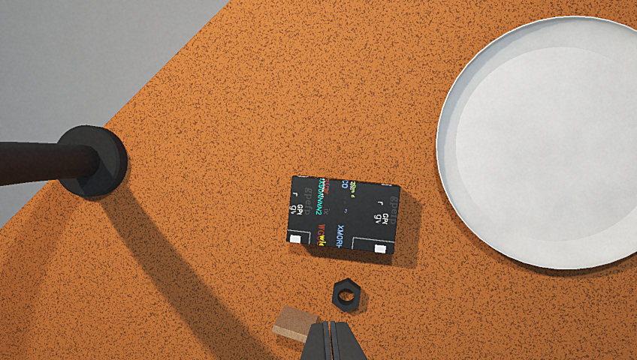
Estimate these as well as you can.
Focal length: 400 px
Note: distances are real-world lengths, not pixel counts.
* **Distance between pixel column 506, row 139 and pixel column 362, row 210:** 18.3cm
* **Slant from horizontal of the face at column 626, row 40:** 44 degrees
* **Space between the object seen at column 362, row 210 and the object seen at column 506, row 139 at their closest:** 4.5cm
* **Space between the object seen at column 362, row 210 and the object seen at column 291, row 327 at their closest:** 8.8cm
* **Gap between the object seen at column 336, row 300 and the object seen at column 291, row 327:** 2.9cm
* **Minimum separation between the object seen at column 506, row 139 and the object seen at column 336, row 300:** 14.1cm
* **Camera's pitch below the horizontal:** 83 degrees
